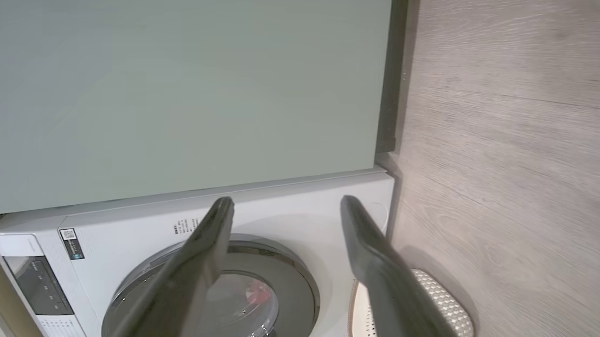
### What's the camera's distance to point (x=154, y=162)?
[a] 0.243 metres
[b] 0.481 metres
b

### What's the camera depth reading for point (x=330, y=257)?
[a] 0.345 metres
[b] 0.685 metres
b

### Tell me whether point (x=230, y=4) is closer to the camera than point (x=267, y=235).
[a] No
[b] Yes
b

